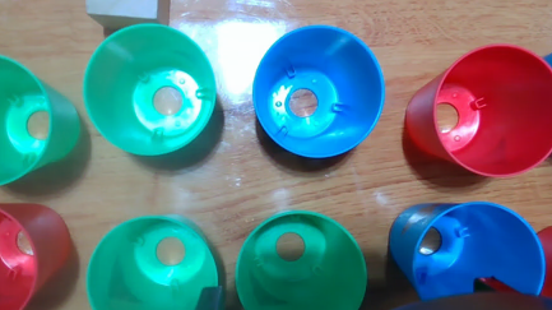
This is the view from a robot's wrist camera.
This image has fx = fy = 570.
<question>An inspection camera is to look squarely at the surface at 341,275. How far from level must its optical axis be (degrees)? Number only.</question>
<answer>7</answer>
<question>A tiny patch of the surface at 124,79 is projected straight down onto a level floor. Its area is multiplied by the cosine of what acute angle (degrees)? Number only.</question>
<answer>83</answer>
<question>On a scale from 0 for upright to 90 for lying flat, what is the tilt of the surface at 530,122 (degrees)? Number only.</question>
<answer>5</answer>
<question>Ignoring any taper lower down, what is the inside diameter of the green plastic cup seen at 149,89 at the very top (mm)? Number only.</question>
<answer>71</answer>
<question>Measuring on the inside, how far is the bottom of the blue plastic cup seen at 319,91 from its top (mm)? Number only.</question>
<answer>90</answer>
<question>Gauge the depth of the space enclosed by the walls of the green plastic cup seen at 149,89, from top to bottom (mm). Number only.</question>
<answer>90</answer>
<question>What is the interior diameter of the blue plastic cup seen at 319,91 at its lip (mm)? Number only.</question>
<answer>69</answer>
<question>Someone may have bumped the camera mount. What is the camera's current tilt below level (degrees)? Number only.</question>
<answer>87</answer>
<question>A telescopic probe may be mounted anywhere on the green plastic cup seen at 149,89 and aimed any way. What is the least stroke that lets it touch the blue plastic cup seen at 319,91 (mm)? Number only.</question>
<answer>25</answer>
